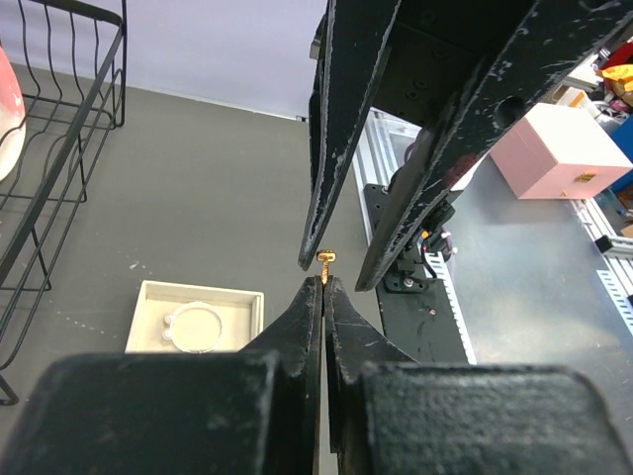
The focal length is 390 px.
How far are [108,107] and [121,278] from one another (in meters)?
0.290

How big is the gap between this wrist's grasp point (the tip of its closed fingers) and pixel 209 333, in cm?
31.6

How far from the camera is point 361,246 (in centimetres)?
57.7

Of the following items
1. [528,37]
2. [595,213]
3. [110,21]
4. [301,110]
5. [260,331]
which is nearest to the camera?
[528,37]

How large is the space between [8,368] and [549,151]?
837 millimetres

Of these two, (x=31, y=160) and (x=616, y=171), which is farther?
(x=616, y=171)

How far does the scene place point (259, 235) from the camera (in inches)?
20.86

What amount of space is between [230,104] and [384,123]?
305 millimetres

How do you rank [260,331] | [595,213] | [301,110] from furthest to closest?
1. [595,213]
2. [301,110]
3. [260,331]

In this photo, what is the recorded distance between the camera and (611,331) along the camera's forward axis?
64.3 cm

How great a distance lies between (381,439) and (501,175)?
0.875m

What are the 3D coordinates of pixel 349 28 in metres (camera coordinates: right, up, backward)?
(0.008, 0.058, -0.105)

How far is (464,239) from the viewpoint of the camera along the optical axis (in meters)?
0.656

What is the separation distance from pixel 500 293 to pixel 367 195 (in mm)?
264

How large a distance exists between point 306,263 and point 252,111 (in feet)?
1.920

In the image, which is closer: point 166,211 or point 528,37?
point 528,37

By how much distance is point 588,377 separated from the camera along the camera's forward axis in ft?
1.865

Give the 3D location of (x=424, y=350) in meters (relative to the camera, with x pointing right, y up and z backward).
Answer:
(0.135, -0.147, -0.503)

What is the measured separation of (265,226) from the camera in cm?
54.2

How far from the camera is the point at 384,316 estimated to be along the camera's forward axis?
517mm

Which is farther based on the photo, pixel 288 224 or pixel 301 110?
pixel 301 110

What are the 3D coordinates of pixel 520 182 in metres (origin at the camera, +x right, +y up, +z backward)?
(0.396, 0.111, -0.764)

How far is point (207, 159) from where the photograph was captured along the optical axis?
1.894ft

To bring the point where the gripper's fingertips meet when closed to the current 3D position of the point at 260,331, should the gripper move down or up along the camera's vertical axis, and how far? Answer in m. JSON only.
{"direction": "down", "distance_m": 0.083}

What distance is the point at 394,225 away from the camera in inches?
5.31

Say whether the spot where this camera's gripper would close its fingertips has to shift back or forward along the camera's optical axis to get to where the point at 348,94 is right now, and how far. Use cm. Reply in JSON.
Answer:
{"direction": "back", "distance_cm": 3.3}

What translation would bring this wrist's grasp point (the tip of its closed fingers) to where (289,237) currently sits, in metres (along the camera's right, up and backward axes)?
(-0.046, 0.019, -0.395)
